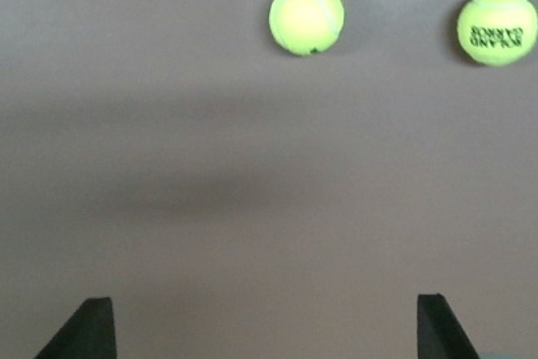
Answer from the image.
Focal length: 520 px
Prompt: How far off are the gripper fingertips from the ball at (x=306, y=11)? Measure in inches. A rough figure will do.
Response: 12 inches.

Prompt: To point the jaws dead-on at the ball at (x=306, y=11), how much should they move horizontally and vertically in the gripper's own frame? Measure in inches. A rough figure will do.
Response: 1 inch right; 5 inches up.

